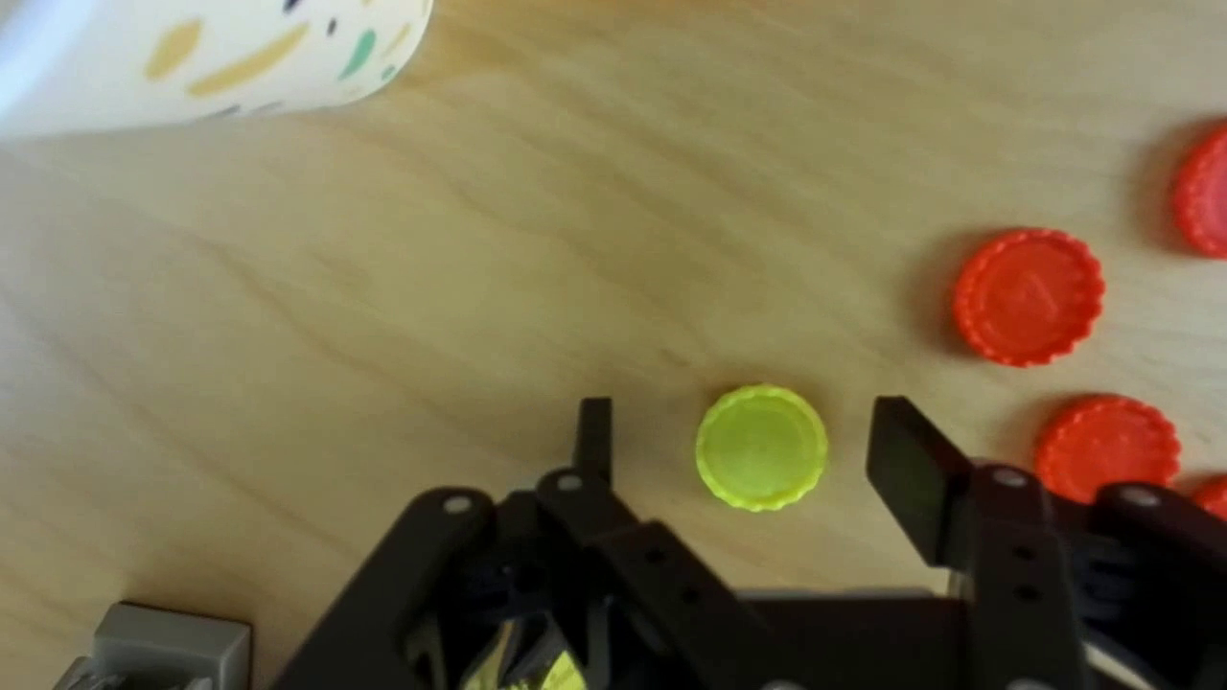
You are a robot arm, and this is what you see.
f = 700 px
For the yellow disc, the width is 3.2 centimetres.
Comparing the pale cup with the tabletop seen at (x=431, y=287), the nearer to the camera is the pale cup.
